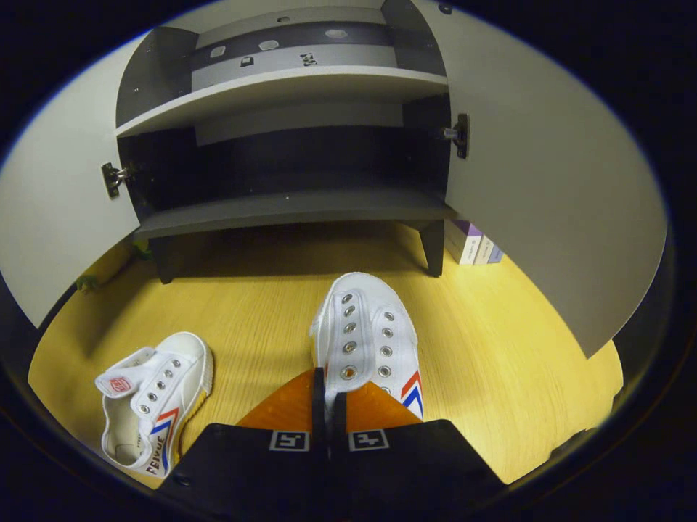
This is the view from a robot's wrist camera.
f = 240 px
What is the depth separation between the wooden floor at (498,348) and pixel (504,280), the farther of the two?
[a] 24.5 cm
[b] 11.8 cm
[b] 11.8 cm
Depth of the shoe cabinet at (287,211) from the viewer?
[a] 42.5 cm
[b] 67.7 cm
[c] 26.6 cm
[c] 26.6 cm
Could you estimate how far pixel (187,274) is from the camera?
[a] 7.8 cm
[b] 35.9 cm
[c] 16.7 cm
[b] 35.9 cm
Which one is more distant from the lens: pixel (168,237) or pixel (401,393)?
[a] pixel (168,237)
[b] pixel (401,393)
[a] pixel (168,237)
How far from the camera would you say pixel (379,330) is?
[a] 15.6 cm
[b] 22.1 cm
[a] 15.6 cm
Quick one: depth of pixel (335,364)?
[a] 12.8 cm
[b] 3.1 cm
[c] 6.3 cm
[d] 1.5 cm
[a] 12.8 cm
